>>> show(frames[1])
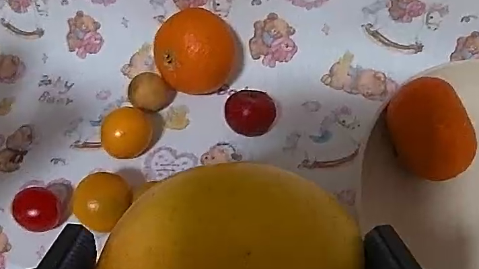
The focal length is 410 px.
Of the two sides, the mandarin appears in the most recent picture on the right.
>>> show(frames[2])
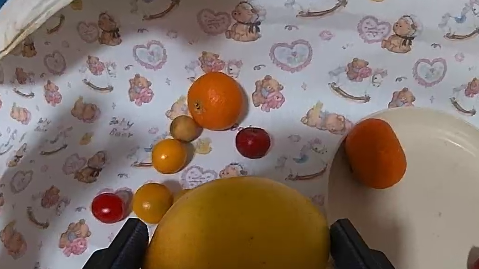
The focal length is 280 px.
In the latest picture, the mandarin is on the right.
